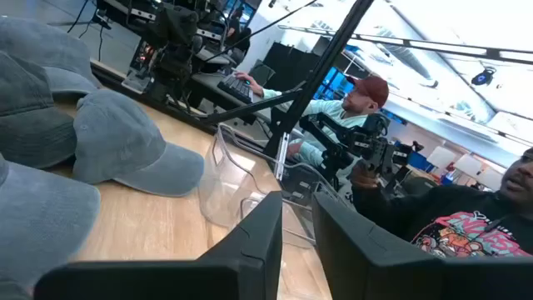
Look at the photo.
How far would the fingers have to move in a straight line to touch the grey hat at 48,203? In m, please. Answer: 0.241
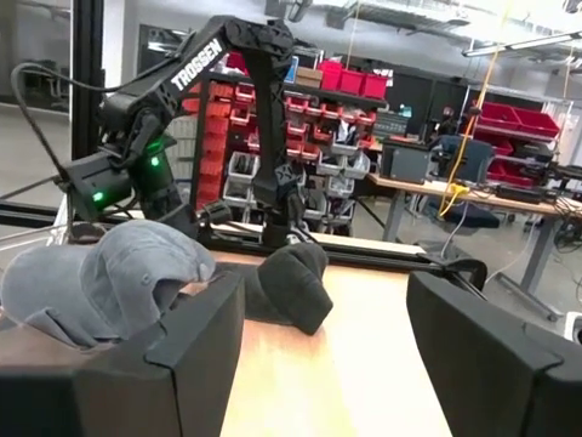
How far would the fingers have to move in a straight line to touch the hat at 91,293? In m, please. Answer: 0.302
